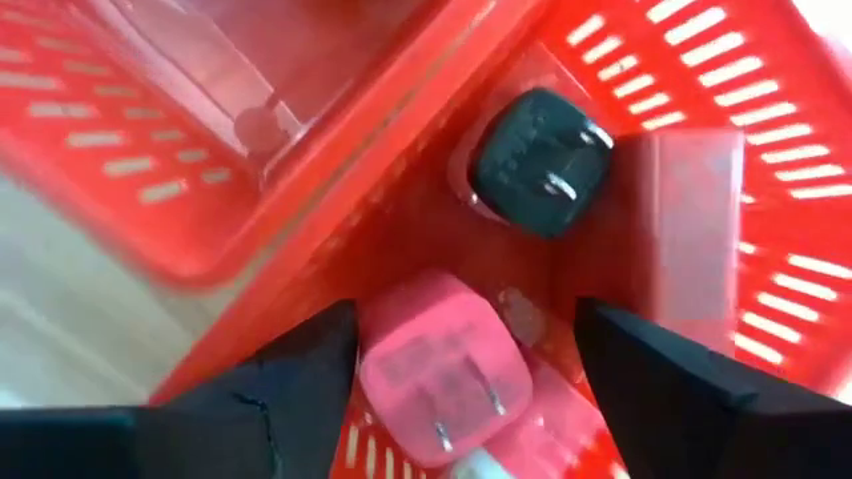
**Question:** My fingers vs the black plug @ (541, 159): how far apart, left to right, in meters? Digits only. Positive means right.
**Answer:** 0.014

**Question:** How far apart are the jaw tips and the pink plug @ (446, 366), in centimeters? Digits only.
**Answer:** 2.2

